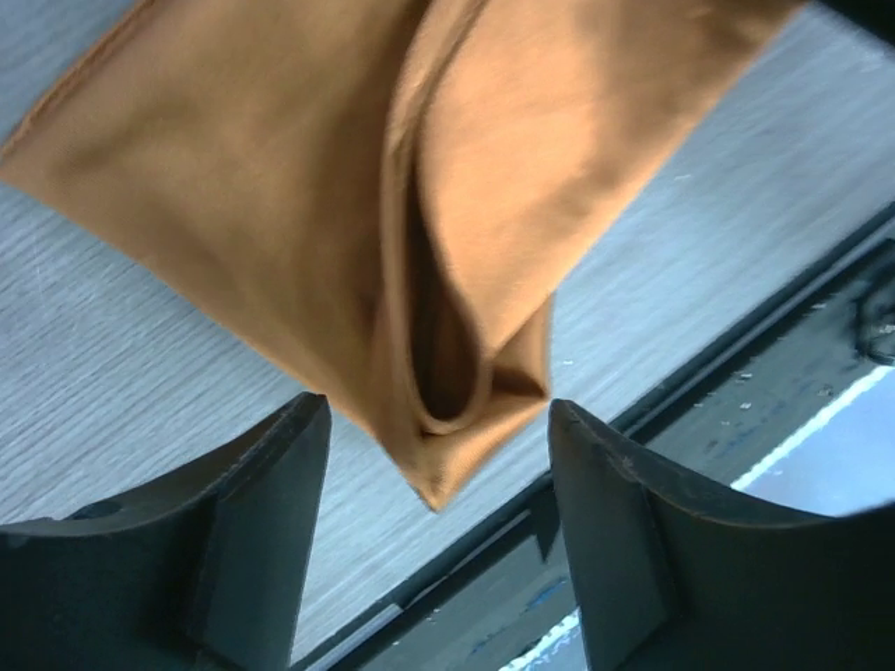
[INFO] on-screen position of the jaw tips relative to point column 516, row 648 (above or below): above
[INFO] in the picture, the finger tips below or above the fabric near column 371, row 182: below
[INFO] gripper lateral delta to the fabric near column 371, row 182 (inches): 0.8 to the left
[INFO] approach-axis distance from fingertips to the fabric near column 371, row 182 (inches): 2.6
